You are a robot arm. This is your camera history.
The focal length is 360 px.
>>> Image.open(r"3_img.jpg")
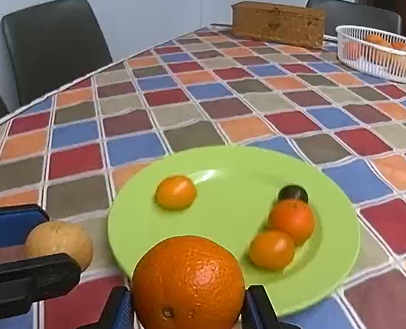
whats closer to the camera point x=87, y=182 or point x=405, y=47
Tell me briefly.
Point x=87, y=182.

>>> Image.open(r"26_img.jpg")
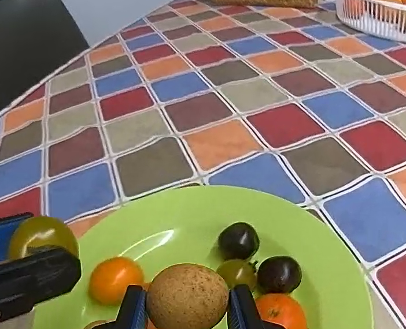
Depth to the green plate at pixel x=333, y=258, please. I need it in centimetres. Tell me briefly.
It's about 22.3 cm away.

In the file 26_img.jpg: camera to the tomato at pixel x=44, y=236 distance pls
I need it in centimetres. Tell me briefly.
Somewhere near 12.3 cm.

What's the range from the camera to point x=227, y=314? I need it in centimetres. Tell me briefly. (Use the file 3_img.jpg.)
It's 10.6 cm away.

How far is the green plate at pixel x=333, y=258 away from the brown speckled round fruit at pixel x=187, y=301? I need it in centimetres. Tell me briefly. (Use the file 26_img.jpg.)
Looks like 15.1 cm.

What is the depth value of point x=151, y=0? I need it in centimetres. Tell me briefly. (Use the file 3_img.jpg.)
About 156.1 cm from the camera.

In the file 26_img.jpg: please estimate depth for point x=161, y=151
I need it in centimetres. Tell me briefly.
Estimated at 36.7 cm.

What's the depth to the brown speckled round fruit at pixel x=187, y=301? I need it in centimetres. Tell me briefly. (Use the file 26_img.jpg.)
It's about 10.6 cm away.

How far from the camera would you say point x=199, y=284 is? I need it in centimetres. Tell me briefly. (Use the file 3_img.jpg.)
Approximately 10.3 cm.

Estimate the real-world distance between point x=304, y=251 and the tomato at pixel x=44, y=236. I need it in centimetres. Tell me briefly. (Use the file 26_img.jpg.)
17.3 cm or so.

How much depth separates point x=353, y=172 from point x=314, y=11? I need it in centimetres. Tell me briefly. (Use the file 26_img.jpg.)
It's 40.1 cm farther away.

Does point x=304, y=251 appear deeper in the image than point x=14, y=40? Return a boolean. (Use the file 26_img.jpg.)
False

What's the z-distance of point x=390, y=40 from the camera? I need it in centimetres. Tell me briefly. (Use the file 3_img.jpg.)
About 85.4 cm.

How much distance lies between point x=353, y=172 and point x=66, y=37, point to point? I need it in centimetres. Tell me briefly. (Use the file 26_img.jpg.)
roughly 101.2 cm

